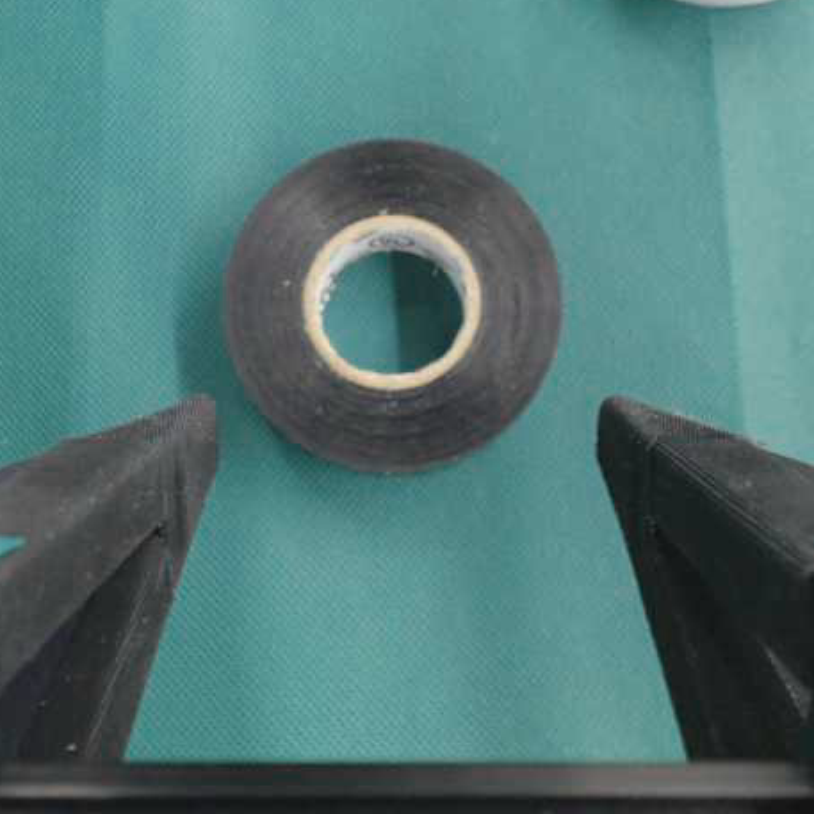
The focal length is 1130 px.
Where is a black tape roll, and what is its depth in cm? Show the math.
Location: (360, 200)
Edges: (227, 306), (560, 306)
Size in pixels = 560 - 227 = 333 px
Actual size ≈ 6.8 cm
Depth = focal length × actual size / size in pixels = 1130 × 6.8 / 333 = 23.1 cm
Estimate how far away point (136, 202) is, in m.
0.256
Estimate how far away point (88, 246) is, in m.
0.254
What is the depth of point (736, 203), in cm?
25.4
